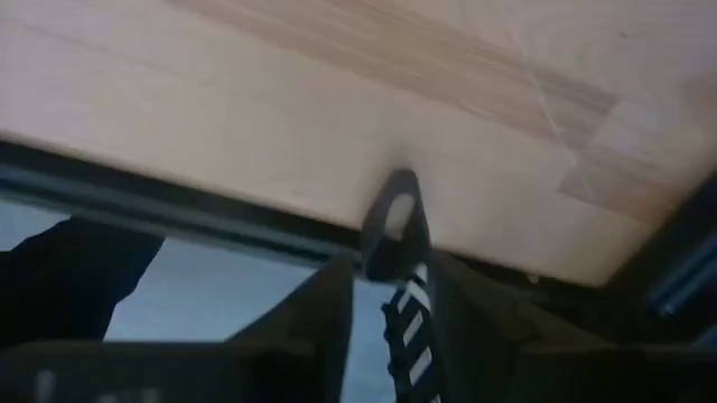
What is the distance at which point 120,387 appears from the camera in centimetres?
3.5

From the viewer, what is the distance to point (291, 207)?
0.166 metres

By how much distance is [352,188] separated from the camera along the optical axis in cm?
16.1

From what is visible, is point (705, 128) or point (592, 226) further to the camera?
point (592, 226)

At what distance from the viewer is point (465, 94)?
5.49 inches

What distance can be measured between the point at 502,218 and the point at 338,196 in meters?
0.079

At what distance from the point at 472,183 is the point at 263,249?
102 mm

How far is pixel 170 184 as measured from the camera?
0.517 ft

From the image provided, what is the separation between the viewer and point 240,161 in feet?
0.499

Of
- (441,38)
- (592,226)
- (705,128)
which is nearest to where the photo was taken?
(441,38)

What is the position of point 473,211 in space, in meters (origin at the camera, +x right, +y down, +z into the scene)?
(0.055, 0.005, 0.171)

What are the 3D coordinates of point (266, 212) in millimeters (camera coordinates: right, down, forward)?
(-41, 5, 167)

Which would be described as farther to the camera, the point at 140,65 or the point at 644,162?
the point at 644,162

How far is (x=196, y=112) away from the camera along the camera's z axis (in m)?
0.139

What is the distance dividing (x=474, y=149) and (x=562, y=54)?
46 millimetres

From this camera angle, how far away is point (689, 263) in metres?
0.169

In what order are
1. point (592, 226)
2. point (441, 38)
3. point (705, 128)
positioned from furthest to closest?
point (592, 226) → point (705, 128) → point (441, 38)

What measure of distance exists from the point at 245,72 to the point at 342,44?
0.036m

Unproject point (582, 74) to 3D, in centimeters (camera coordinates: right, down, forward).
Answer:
(8.5, -4.8, 13.7)

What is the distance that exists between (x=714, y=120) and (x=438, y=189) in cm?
11.5

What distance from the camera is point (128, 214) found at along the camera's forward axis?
0.160m

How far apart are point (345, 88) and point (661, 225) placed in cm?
16.9

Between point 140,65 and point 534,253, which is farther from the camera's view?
point 534,253
